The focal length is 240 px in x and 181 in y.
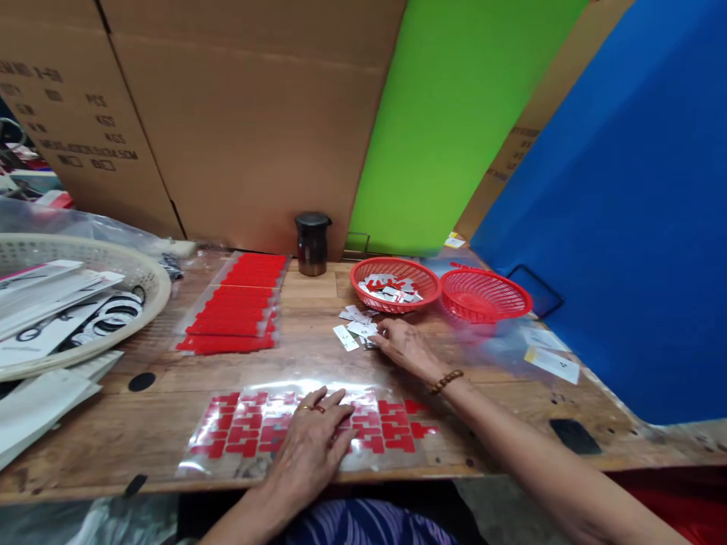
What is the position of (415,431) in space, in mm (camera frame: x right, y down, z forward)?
(68, 284, 329)

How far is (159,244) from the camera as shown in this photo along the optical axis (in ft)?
1.813

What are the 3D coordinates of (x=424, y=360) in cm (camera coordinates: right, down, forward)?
(7.8, 15.5, 32.5)

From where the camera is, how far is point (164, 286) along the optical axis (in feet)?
1.259

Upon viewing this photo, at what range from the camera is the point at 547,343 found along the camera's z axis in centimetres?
51.5

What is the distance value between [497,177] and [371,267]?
0.544 metres

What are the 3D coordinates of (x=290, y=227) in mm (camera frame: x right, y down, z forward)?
(-183, -151, 573)

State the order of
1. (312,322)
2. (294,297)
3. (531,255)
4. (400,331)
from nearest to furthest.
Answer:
1. (400,331)
2. (312,322)
3. (294,297)
4. (531,255)

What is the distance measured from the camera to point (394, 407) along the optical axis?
1.150 ft

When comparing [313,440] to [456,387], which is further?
[456,387]

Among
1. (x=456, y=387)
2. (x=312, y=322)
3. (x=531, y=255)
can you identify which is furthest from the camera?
(x=531, y=255)

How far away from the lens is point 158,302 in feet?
1.157

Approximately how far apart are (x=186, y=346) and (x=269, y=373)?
6.30 inches

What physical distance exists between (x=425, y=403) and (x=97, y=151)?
86.8 cm

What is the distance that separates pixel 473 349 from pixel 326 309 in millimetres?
296

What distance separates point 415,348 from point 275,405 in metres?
0.227

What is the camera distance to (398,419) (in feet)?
1.109

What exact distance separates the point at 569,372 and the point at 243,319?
1.972 feet

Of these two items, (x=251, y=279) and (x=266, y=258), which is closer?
(x=251, y=279)

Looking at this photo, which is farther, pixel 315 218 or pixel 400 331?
pixel 315 218

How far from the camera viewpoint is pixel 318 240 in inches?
20.71

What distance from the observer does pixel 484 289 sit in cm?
60.3

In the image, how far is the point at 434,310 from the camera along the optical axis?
539 mm
